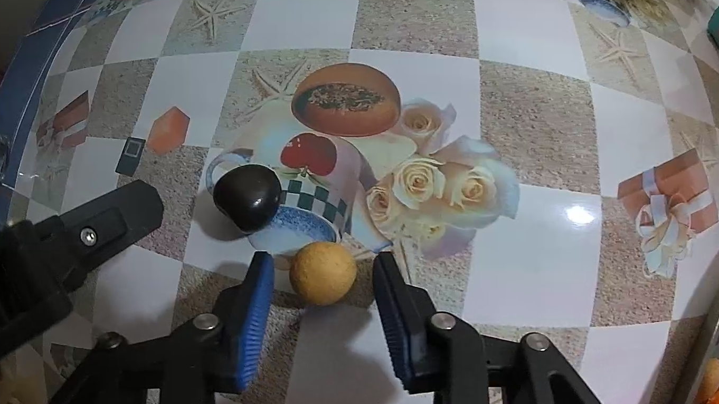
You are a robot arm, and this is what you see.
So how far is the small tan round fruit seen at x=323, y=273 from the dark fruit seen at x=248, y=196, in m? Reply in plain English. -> Measured in 3D, the distance from the small tan round fruit seen at x=323, y=273 to the dark fruit seen at x=248, y=196 is 0.043 meters.
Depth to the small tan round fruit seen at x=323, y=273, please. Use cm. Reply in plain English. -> In camera coordinates, the small tan round fruit seen at x=323, y=273 has a depth of 11.3 centimeters.
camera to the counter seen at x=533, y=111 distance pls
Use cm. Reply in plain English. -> The counter seen at x=533, y=111 appears at a camera distance of 12.8 centimeters.
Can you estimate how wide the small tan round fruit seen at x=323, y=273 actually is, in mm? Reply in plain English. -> Edge to edge, the small tan round fruit seen at x=323, y=273 spans 24 millimeters.
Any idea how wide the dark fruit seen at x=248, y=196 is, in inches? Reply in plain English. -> The estimated width of the dark fruit seen at x=248, y=196 is 1.0 inches.
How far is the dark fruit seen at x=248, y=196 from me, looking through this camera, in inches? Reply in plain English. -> The dark fruit seen at x=248, y=196 is at a depth of 5.0 inches.
